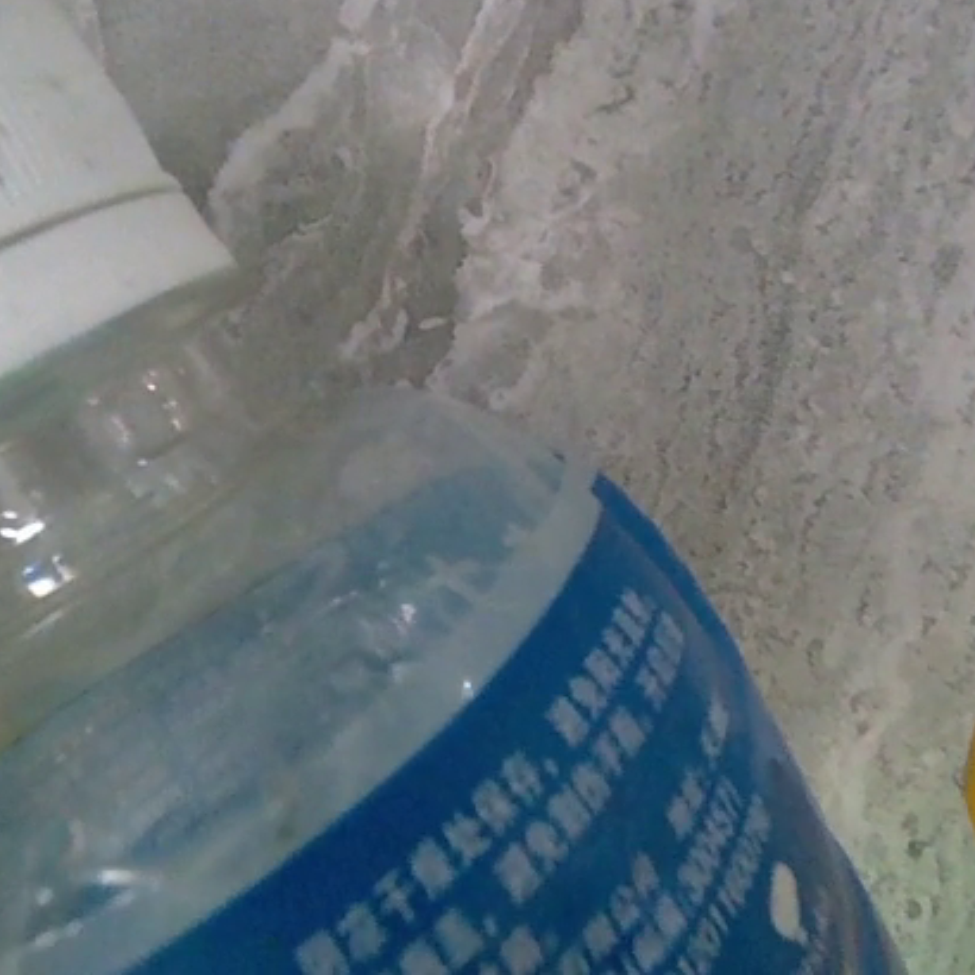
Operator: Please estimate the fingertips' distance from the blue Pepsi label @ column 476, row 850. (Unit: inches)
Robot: Around 1.7 in.
